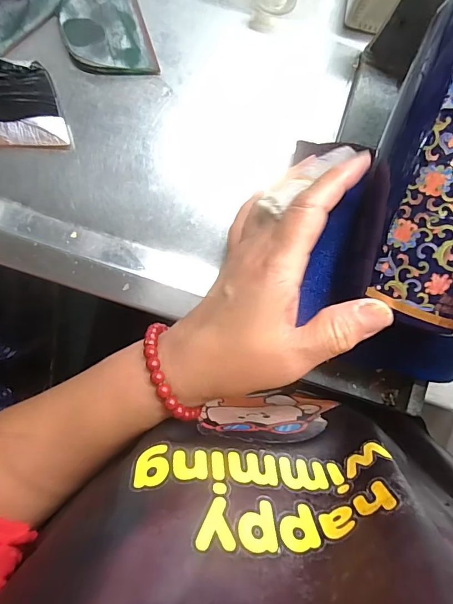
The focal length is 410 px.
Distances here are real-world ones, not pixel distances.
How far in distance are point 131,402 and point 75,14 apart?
272 mm

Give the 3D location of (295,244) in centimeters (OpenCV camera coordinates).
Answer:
(3.5, -2.9, 20.4)

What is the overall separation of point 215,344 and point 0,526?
162mm

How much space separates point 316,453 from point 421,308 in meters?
0.097

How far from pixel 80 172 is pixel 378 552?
28.8 cm

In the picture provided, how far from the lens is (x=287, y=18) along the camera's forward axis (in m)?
0.305

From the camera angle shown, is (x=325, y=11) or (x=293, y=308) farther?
(x=325, y=11)

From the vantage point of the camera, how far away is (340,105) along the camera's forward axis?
30.8 cm

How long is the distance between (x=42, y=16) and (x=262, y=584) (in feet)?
1.210

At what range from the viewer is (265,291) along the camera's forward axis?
0.203 metres

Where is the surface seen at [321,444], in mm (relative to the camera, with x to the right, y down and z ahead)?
(54, 81, 234)

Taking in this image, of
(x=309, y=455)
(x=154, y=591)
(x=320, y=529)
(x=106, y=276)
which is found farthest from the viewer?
(x=106, y=276)

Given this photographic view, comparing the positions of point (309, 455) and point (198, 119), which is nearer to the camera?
point (309, 455)

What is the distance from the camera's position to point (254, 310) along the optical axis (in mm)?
204

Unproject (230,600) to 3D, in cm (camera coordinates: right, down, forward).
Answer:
(0.1, 11.3, 15.9)

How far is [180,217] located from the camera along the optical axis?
0.983 ft

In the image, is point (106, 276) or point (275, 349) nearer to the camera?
point (275, 349)

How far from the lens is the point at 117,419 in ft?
0.756

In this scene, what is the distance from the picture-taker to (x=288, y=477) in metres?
0.211

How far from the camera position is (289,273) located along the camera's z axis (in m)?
0.204

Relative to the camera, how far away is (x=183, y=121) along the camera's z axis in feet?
0.990

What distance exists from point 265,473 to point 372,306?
0.325 ft

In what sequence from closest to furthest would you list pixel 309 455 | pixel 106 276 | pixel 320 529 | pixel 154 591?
1. pixel 154 591
2. pixel 320 529
3. pixel 309 455
4. pixel 106 276
